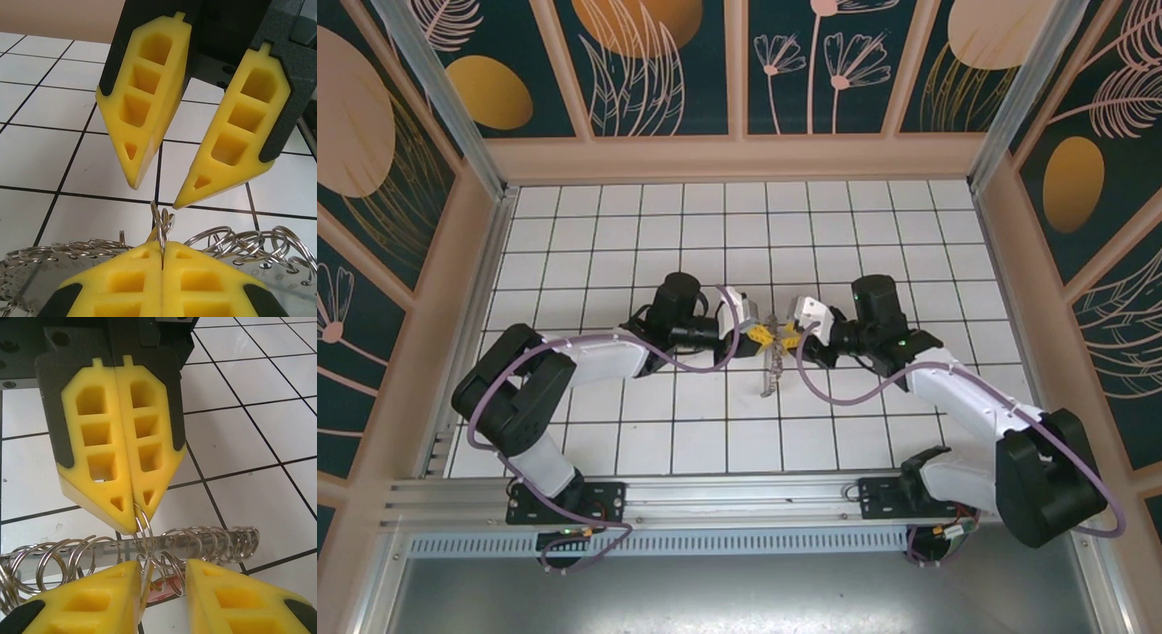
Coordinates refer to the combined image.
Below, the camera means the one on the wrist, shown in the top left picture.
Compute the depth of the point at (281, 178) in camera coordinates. about 30.5 cm
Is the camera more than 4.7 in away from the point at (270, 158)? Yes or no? no
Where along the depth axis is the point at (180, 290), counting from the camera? about 6.2 cm
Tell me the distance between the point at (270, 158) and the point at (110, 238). about 18.1 cm
